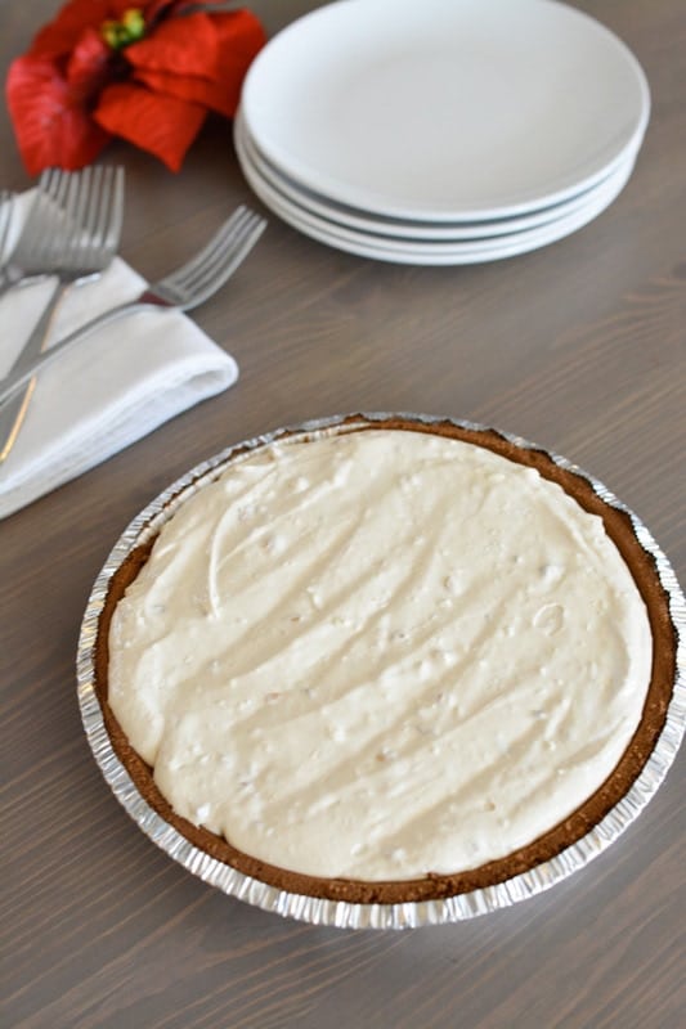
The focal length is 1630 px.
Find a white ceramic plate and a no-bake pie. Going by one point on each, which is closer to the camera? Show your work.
White ceramic plate: at (424, 247), depth ≈ 74.4 cm
No-bake pie: at (384, 659), depth ≈ 59.7 cm
Compare the depths: 59.7 < 74.4
Closer: no-bake pie
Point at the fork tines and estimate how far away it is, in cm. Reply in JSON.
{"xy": [219, 255], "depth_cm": 75.9}
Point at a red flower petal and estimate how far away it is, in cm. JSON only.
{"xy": [224, 70], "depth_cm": 82.0}
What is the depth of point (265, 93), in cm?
79.6
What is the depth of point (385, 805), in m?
0.566
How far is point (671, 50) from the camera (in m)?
0.871
